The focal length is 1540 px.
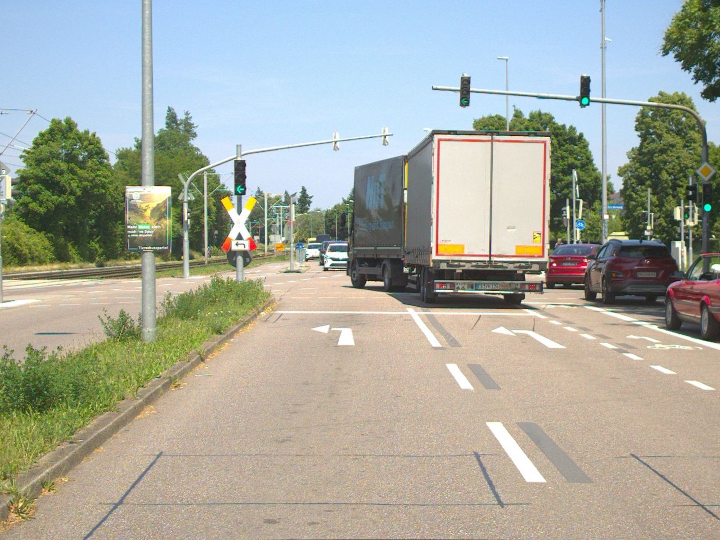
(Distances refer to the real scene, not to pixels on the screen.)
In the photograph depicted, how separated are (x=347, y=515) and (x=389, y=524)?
0.37 meters

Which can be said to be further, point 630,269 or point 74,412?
point 630,269

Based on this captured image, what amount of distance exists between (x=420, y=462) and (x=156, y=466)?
180 cm

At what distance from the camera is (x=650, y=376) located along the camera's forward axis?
1756cm

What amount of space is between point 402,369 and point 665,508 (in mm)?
9194

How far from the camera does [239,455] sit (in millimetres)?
11065

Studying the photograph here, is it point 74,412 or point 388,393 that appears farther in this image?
point 388,393

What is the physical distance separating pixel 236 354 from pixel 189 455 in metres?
8.73

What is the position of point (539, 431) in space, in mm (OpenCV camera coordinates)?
(1435, 1283, 12295)

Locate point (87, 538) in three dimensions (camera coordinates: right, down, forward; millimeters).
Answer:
(-1395, 1368, 7930)

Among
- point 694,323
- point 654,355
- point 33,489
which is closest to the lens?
point 33,489

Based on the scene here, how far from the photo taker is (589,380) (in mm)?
16874

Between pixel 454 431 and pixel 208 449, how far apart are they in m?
2.15

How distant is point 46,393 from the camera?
1207 cm

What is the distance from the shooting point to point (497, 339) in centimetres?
2321

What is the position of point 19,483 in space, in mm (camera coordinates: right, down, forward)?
(-1926, 1196, 8746)

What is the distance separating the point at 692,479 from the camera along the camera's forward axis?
10.0 meters

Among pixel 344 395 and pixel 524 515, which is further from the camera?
pixel 344 395

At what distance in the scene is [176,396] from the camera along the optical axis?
48.7 feet

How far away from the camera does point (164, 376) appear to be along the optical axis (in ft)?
50.9

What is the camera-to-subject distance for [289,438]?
1182 centimetres

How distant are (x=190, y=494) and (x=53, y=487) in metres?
0.81

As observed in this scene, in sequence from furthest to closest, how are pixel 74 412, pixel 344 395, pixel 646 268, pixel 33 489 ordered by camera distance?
1. pixel 646 268
2. pixel 344 395
3. pixel 74 412
4. pixel 33 489
